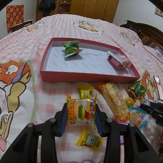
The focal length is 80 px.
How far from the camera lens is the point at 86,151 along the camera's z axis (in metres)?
0.091

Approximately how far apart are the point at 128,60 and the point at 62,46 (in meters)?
0.234

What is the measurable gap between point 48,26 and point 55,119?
0.641 m

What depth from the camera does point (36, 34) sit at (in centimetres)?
34.1

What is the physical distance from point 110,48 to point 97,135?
31.5 centimetres

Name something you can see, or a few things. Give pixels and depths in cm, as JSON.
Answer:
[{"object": "red tray", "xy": [89, 76], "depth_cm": 15.2}, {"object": "burger gummy pack", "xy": [81, 110], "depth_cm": 9.8}]

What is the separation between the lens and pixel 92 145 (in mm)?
94

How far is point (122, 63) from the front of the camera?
0.664 feet

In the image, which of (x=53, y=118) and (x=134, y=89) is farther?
(x=134, y=89)

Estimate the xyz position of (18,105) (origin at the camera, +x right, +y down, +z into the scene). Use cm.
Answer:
(-12.7, 4.6, 11.1)

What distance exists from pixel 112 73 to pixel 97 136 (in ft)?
0.563

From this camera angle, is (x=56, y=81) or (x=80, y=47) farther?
(x=80, y=47)

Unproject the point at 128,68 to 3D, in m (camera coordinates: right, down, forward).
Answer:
(0.162, -0.049, 0.228)

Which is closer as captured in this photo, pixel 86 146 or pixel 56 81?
pixel 86 146

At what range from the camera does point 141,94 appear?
18.1 centimetres

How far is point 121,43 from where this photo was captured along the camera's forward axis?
505 mm

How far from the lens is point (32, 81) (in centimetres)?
14.6

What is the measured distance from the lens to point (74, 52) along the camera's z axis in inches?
8.06
